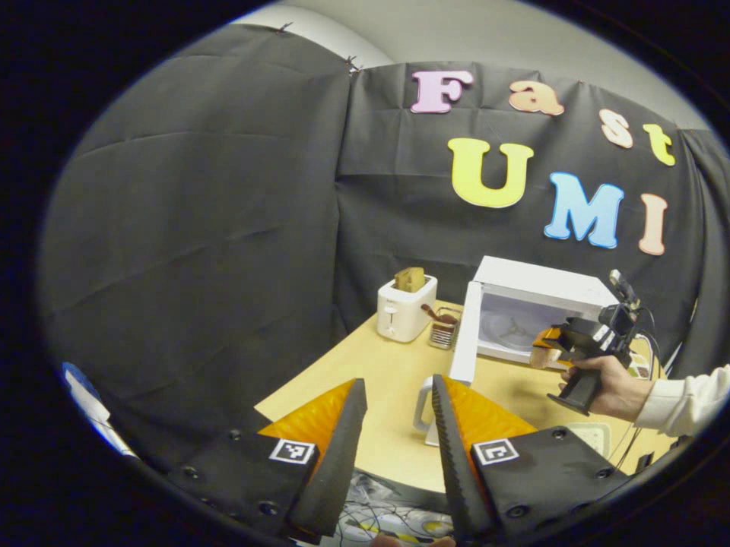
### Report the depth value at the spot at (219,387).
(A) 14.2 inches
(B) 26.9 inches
B

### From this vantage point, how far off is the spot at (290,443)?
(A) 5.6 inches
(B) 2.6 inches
B

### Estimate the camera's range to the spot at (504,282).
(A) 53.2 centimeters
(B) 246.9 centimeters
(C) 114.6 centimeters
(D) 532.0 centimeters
A

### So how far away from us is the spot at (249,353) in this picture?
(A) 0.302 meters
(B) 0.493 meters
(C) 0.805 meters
C

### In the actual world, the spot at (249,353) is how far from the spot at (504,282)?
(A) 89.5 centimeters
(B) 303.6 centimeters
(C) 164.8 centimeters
A

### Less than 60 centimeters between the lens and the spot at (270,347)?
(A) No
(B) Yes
A

